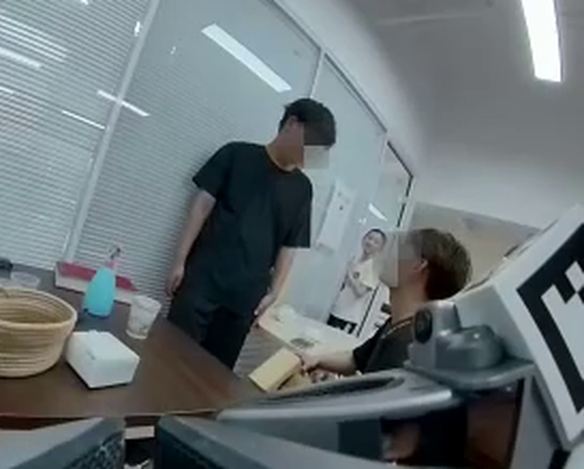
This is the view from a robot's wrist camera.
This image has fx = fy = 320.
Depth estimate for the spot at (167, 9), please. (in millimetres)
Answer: 1202 millimetres
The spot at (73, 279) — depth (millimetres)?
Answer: 790 millimetres
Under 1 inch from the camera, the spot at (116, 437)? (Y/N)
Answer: N
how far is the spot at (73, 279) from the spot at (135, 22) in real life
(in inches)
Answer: 41.7 inches
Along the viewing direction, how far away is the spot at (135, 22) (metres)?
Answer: 1.091 metres
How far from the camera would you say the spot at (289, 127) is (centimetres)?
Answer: 132.1 centimetres
